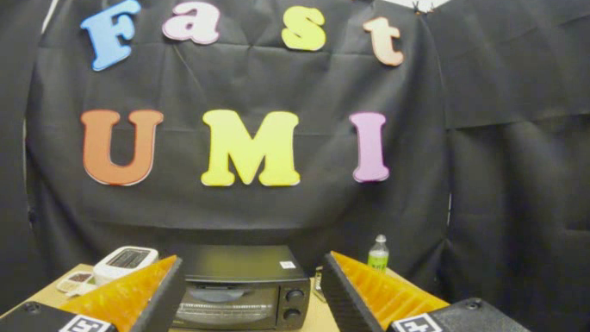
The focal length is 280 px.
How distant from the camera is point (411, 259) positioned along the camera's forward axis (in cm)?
107.0

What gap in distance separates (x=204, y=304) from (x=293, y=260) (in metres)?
0.229

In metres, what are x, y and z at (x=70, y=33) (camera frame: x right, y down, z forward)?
(-0.948, -0.666, 0.792)

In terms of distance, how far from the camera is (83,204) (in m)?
0.771

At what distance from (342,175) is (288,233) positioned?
12.01 inches

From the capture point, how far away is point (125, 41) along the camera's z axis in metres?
0.878

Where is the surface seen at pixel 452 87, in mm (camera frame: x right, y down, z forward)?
(738, -396, 1104)

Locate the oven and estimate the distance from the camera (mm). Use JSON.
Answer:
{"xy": [241, 288], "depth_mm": 490}

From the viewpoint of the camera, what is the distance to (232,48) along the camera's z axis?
991 millimetres

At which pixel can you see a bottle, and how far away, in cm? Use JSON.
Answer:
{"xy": [378, 253], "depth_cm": 74.1}

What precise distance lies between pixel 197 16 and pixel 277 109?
0.572m

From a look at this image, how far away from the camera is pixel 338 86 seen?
3.553 ft

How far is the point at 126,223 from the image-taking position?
0.808 metres

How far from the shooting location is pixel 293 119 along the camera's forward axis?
1.029 metres

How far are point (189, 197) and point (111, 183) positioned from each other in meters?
0.287

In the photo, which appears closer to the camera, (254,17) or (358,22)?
(254,17)

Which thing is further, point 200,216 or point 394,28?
point 394,28

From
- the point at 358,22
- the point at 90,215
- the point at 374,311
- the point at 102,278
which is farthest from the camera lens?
the point at 358,22

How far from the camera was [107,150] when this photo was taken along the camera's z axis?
0.821m
